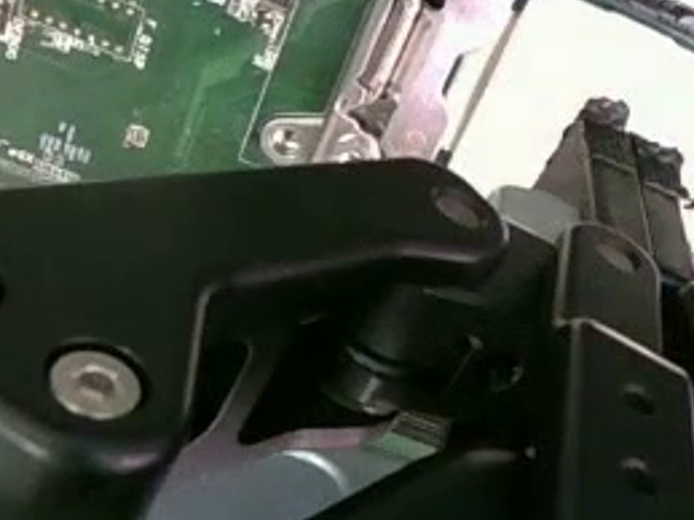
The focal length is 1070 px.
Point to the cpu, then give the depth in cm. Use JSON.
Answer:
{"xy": [572, 87], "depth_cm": 17.8}

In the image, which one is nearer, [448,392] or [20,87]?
[448,392]

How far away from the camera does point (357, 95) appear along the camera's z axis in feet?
0.61

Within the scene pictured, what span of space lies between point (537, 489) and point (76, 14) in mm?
143

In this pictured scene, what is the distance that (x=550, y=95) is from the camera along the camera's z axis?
0.18 meters

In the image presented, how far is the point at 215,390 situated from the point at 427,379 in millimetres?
23

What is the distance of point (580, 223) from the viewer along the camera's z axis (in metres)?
0.12

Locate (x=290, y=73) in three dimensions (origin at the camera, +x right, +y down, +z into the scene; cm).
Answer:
(-1.0, -3.3, 19.4)

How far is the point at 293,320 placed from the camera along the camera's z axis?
0.10 m

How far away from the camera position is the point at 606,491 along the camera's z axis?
76 mm

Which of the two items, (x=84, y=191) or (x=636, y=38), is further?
(x=636, y=38)

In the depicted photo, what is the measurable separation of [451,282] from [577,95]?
83 millimetres

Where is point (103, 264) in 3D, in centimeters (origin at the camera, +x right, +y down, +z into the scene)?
(-1.8, 0.0, 8.5)

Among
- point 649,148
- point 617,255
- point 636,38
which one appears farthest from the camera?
point 636,38

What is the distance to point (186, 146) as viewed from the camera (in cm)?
20.6

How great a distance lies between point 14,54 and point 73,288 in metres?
0.13

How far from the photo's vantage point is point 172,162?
20.8cm

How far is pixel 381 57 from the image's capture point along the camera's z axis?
18.2 cm
